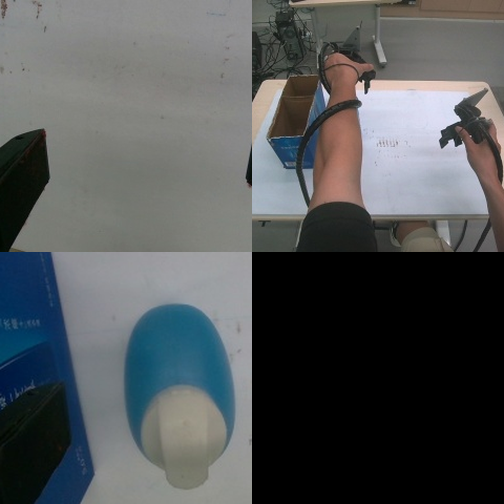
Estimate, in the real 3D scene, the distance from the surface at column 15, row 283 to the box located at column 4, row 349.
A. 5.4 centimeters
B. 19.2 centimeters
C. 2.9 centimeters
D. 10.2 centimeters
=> A. 5.4 centimeters
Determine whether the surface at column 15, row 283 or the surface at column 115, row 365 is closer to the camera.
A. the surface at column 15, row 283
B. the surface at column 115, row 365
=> A. the surface at column 15, row 283
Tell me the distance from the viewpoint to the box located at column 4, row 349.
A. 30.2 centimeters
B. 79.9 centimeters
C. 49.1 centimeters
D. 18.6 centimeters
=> D. 18.6 centimeters
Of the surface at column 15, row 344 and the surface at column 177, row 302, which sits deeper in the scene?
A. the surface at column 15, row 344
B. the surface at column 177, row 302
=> B. the surface at column 177, row 302
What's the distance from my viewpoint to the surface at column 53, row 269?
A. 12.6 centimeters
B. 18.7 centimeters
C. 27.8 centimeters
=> C. 27.8 centimeters
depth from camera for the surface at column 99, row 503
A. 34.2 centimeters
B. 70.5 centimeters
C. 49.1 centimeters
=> A. 34.2 centimeters
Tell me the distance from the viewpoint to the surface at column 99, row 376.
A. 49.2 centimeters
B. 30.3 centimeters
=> B. 30.3 centimeters
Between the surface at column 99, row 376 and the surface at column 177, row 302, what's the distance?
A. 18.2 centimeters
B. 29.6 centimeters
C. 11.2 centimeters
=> C. 11.2 centimeters
